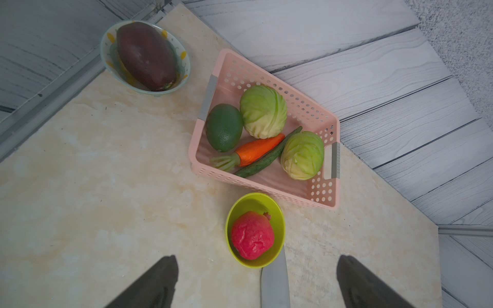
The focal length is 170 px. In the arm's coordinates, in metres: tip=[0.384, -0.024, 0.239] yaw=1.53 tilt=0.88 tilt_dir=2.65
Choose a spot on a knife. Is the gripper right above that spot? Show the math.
Knife: at (275, 288)
Where the gripper would land: (188, 231)
Offset right in the image ~ 0.163 m
Offset up in the image ~ -0.098 m
Image right, in the arm's axes = (cos(yaw), sin(yaw)) = (cos(1.53), sin(1.53)) = (0.041, 0.999)
Image up, in the arm's axes = (-sin(yaw), cos(yaw)) = (-0.999, 0.041)
Move = offset right * image right + offset up * image up = 0.163 * (0.041, 0.999) + (-0.098) * (-0.999, 0.041) = (0.105, 0.159) m
Goal = tip + move = (0.384, -0.024) + (0.105, 0.159) = (0.489, 0.135) m
Distance to move = sqrt(0.105**2 + 0.159**2) = 0.191 m
Lined up (within 0.02 m)? 0.191 >= 0.02, so no
